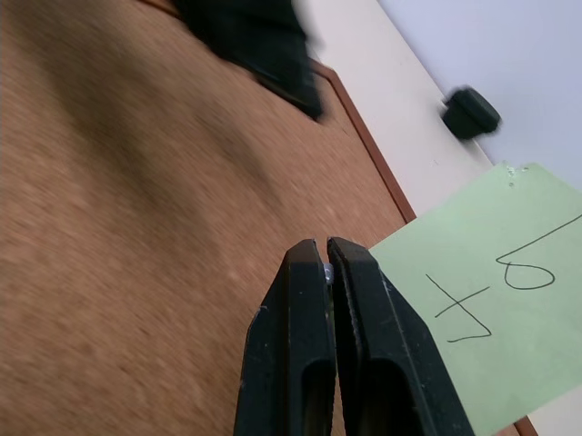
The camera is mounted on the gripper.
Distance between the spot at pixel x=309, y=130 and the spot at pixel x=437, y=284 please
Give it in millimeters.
My estimate is 168 mm.

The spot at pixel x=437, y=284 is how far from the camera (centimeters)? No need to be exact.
About 11 cm.

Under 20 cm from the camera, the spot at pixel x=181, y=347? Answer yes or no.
yes

